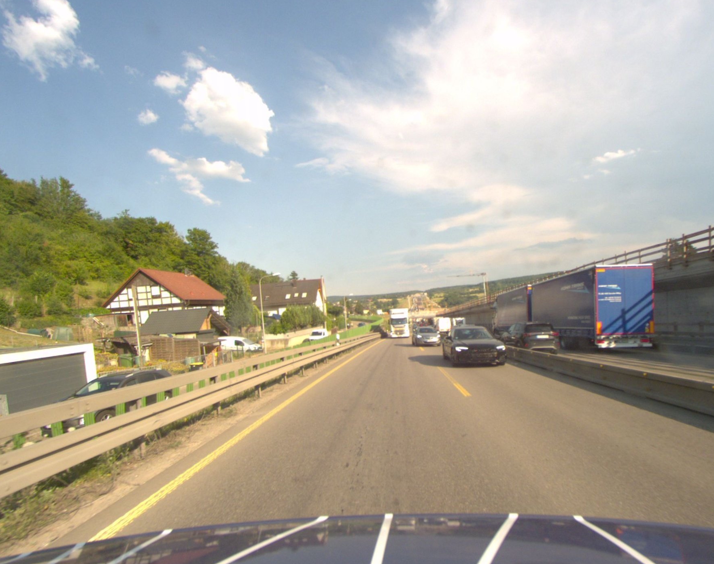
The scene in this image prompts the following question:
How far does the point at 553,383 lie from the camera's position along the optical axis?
9.10 m

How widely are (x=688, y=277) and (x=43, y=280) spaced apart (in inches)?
2223

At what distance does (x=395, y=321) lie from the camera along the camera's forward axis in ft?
167

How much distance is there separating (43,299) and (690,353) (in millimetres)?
51692

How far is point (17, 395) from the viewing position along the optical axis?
15.9m

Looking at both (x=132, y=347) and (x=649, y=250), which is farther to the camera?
(x=132, y=347)

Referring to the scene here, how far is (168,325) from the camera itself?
38270 mm

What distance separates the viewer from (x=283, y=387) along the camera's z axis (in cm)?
1043

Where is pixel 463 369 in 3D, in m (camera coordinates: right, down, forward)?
(3.88, 3.15, 12.60)

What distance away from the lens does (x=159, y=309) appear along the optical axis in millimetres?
44894

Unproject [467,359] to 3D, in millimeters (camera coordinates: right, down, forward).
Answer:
(4203, 2920, 13218)

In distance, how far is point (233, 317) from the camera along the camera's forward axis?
135 feet

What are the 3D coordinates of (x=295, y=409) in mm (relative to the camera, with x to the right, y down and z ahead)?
(-1208, 2622, 7390)

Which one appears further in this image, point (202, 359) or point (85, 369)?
point (202, 359)

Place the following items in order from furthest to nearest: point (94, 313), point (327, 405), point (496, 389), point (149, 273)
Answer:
point (149, 273), point (94, 313), point (496, 389), point (327, 405)

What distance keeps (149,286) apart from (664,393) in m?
48.9

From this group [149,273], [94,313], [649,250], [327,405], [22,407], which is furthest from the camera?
[149,273]

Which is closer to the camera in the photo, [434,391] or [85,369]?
[434,391]

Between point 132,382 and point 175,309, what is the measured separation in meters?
34.3

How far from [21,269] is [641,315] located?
6058 centimetres

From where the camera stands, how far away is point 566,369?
9.53m

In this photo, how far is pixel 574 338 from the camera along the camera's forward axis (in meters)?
17.2

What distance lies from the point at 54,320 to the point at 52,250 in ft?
88.1
